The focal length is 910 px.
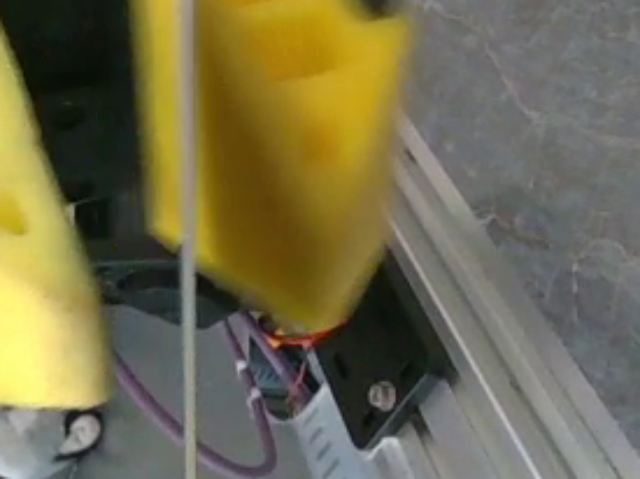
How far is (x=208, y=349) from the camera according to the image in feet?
1.986

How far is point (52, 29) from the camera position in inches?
5.68

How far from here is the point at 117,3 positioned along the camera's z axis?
0.147m

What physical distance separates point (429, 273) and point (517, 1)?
12.7 centimetres

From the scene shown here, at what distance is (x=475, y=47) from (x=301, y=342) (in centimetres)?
17.7

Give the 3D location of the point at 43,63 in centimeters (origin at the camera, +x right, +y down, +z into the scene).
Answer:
(-4.6, -2.9, 14.7)

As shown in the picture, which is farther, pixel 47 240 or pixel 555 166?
pixel 555 166

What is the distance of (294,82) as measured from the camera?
0.101 m

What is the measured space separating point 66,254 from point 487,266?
0.334m

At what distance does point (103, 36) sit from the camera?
0.149 metres

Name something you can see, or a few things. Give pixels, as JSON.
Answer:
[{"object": "card", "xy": [187, 324]}]

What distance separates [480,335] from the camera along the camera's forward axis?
39.7 centimetres

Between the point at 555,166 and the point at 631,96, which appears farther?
the point at 555,166

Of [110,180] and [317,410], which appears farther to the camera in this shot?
[317,410]

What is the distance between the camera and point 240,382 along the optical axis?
1.837 ft

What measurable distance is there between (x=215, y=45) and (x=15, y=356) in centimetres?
4.4

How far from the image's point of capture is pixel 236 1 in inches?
4.28

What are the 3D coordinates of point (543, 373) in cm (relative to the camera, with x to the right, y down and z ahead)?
(8.4, 5.1, 36.5)
